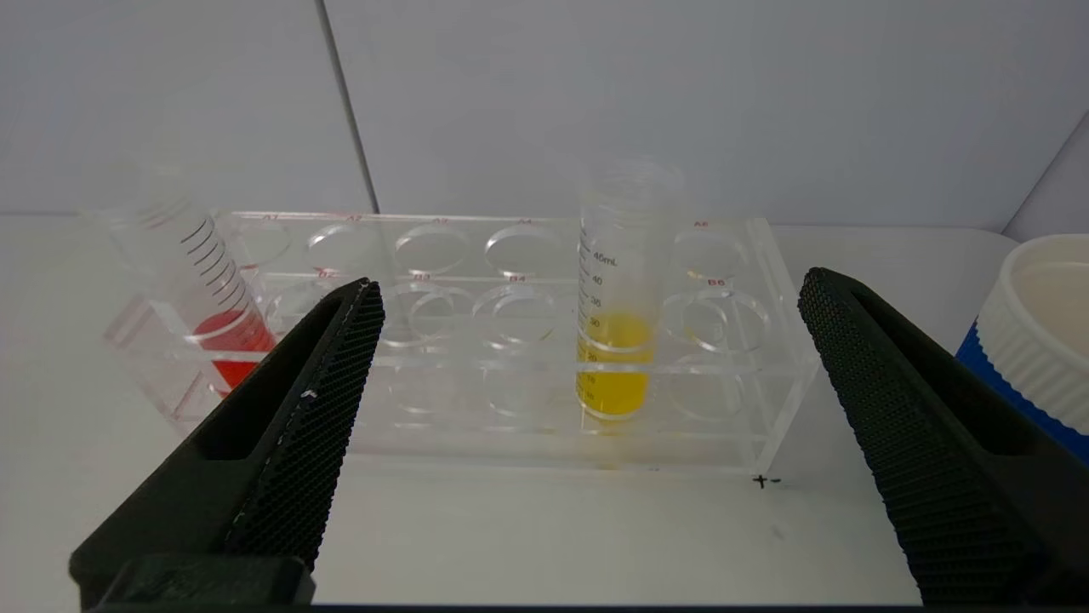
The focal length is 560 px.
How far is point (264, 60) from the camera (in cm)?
29.0
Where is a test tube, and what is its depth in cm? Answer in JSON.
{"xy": [625, 241], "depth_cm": 15.9}
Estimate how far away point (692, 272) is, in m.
0.216
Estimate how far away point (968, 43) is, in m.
0.272
